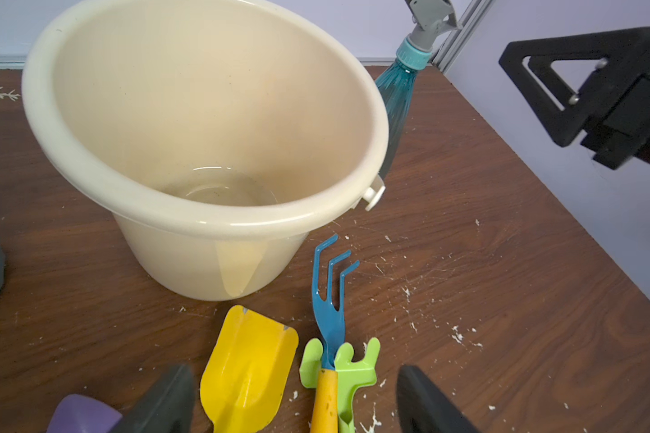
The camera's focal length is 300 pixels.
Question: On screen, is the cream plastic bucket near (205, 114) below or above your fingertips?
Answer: Above

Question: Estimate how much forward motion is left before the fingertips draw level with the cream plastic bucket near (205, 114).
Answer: Approx. 249 mm

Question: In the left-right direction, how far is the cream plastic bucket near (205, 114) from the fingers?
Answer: 87 mm to the left

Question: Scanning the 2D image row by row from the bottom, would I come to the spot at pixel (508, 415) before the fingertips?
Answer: Yes

